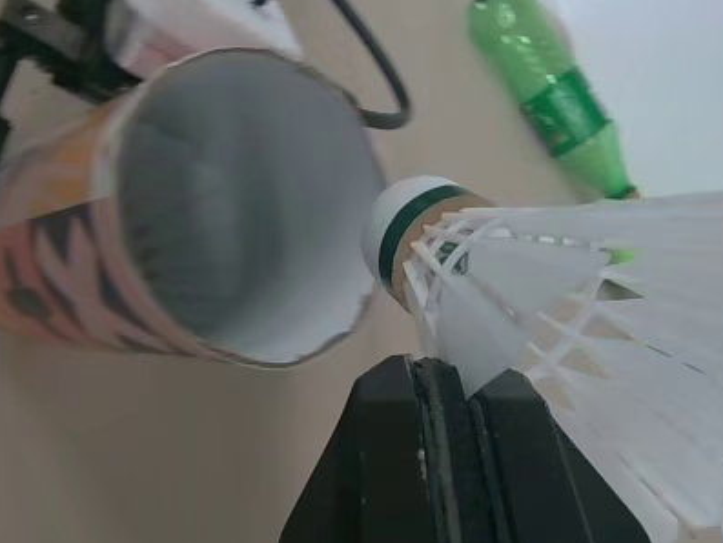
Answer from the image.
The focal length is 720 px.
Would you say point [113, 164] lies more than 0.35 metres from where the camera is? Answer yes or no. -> No.
